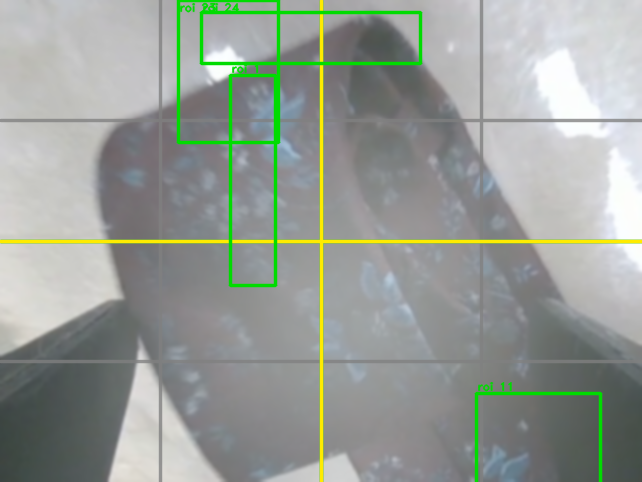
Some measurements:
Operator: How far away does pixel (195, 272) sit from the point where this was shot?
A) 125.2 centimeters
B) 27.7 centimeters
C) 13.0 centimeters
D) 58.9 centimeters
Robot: C)
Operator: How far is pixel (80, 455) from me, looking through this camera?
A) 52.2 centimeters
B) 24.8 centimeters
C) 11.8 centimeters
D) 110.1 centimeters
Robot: C)
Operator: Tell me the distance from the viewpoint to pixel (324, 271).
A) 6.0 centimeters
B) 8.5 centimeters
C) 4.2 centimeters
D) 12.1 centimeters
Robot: D)
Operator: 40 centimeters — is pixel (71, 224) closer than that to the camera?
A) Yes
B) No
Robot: A)
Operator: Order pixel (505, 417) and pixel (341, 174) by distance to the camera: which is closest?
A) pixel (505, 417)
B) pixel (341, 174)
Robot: B)
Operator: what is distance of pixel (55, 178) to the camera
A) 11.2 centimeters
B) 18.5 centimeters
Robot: B)
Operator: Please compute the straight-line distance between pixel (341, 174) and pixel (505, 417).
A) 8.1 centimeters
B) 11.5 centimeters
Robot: A)
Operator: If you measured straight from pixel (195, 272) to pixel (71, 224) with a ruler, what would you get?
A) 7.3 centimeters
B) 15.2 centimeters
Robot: A)
